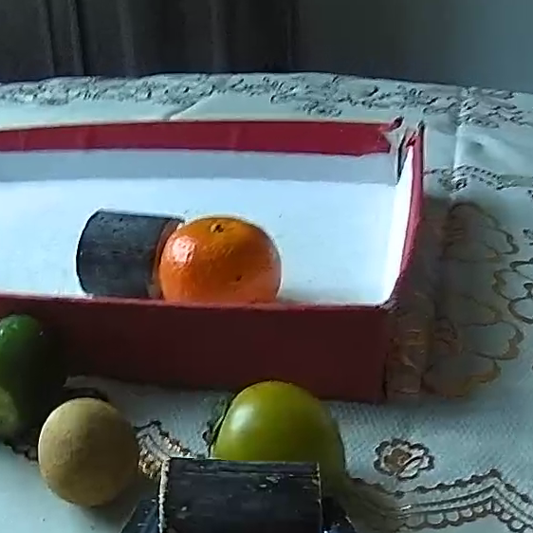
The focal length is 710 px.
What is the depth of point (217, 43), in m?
1.208
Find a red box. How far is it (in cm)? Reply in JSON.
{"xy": [330, 347], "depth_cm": 21.1}
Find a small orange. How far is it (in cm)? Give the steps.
Pixel: (214, 258)
Opposite edges: (160, 257), (280, 261)
Size in the image = √((280 − 160)² + (261 − 257)²) = 120 px
Physical size ≈ 4.3 cm
Distance from the camera = focal length × physical size / size in the image = 710 × 4.3 / 120 = 25.4 cm
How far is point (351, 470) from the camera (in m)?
0.198
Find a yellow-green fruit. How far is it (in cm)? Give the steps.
Pixel: (88, 446)
Opposite edges: (82, 505), (93, 398)
Size in the image = √((93 − 82)² + (505 − 398)²) = 108 px
Physical size ≈ 2.9 cm
Distance from the camera = focal length × physical size / size in the image = 710 × 2.9 / 108 = 19.1 cm
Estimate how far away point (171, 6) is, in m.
1.120
